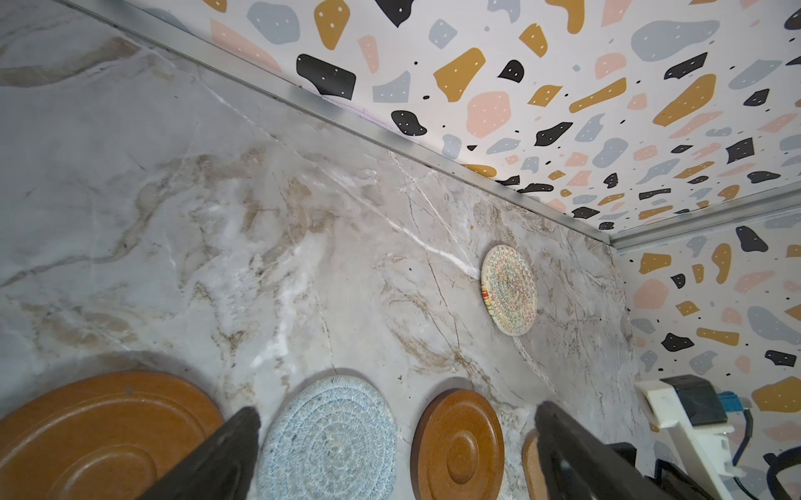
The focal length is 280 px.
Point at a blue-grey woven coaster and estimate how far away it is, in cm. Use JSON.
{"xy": [329, 443], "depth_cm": 20.4}
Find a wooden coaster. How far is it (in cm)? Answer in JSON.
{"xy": [457, 445], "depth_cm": 26.3}
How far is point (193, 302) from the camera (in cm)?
18.3
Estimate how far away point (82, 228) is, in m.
0.163
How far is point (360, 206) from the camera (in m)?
0.267
